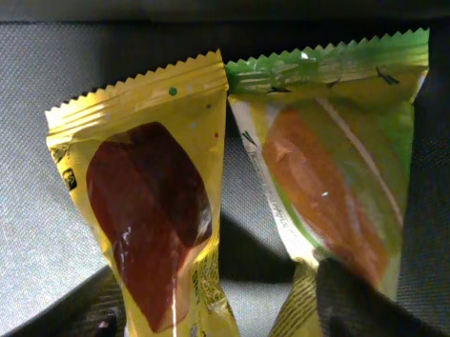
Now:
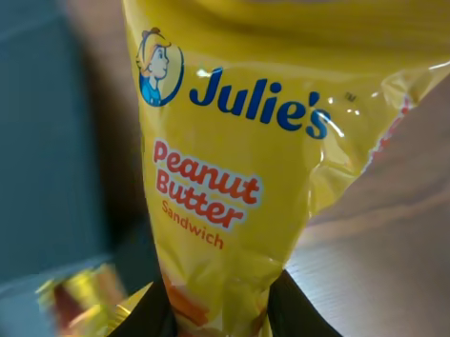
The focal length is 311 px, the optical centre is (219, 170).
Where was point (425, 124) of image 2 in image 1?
out of view
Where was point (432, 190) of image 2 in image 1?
out of view
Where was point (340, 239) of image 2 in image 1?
out of view
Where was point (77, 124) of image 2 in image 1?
out of view
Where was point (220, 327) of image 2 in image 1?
moved
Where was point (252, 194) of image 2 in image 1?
moved
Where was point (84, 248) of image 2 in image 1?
out of view
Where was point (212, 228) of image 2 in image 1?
moved
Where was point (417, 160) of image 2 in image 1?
out of view
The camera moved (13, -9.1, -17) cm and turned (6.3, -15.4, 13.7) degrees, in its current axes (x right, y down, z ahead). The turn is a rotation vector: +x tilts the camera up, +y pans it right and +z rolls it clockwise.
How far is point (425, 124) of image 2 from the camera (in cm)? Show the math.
In image 1: out of view, so can't triangulate
Estimated depth ≈ 22.9 cm
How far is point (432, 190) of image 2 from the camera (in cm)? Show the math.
In image 1: out of view, so can't triangulate
Estimated depth ≈ 24.0 cm
